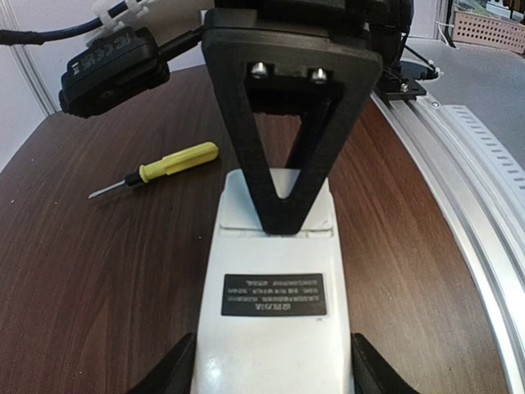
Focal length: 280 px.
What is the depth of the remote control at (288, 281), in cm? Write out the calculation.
Physical size ≈ 5.2 cm
Endpoints: (205, 281), (344, 281)
Size in the image = 344 − 205 = 139 px
Distance from the camera = focal length × physical size ÷ size in the image = 280 × 5.2 ÷ 139 = 10.5 cm
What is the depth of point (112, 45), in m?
0.092
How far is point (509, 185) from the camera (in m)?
0.197
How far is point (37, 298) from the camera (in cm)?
18.5
